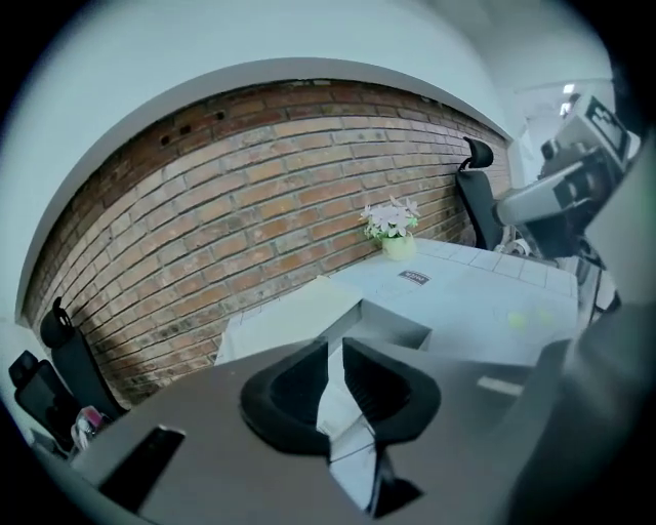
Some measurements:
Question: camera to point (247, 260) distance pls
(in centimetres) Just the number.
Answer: 45.2

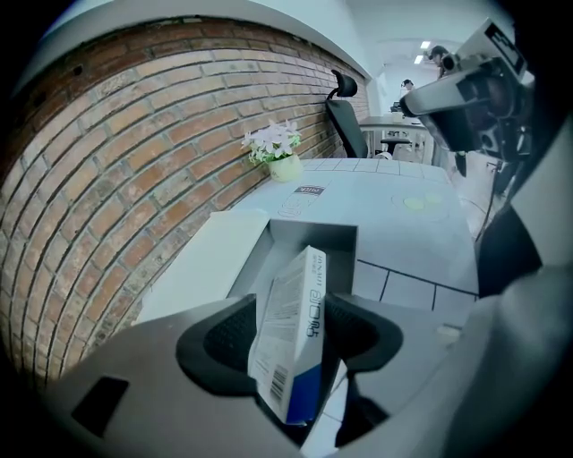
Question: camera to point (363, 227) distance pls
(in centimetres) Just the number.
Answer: 22.2

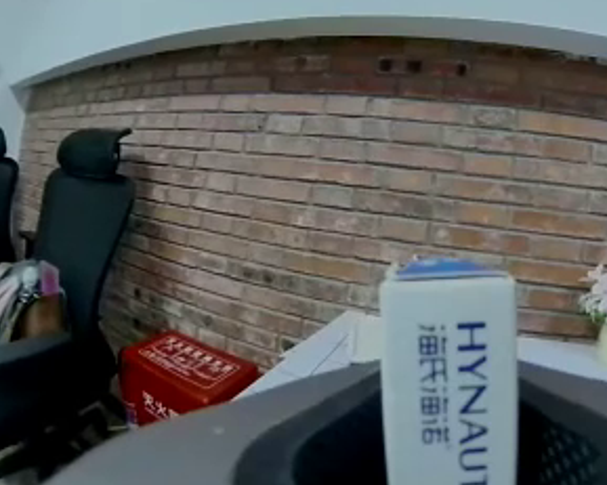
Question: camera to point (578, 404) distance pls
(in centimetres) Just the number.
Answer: 5.7

